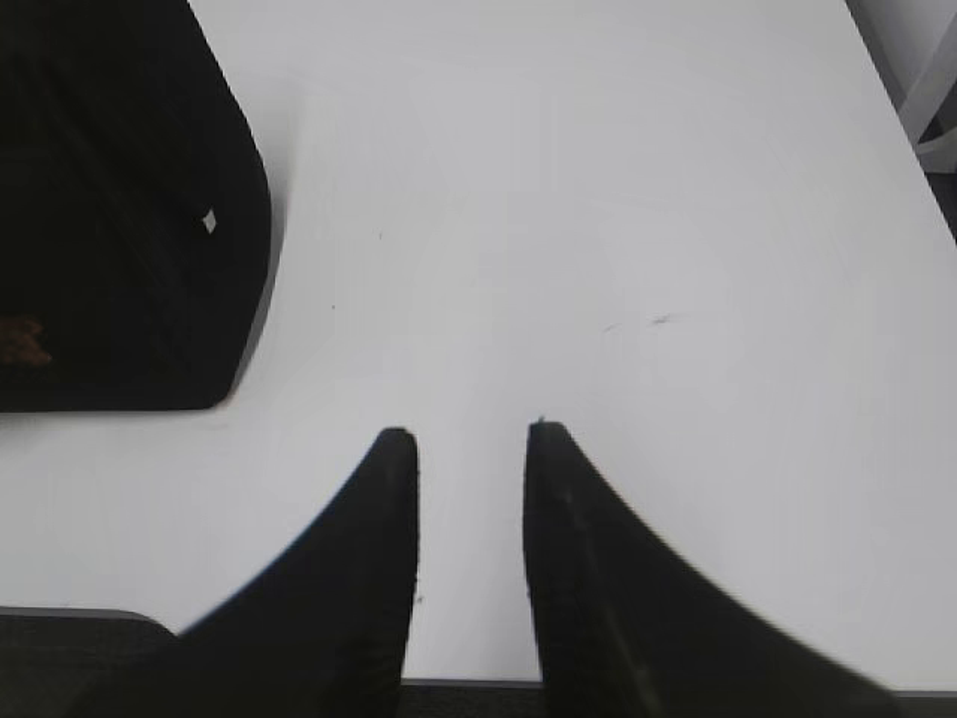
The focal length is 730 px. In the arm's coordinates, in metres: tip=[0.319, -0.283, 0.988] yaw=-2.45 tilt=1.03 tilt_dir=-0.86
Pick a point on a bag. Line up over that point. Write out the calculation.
Bag: pixel (127, 210)
Spot straight below the gripper: (486, 690)
Gap right in the picture ~ -0.135 m
Gap up in the picture ~ 0.157 m
Picture right, in the arm's axes = (cos(yaw), sin(yaw)) = (cos(-2.45), sin(-2.45)) = (-0.770, -0.638)
Picture up, in the arm's axes = (-sin(yaw), cos(yaw)) = (0.638, -0.770)
Move = gap right * picture right + gap up * picture up = -0.135 * (-0.770, -0.638) + 0.157 * (0.638, -0.770) = (0.204, -0.035) m
New position = tip + move = (0.319, -0.283) + (0.204, -0.035) = (0.523, -0.318) m
Length of the move = sqrt(0.204**2 + (-0.035)**2) = 0.207 m
Lined up to begin with (within 0.02 m)? 0.207 >= 0.02, so no
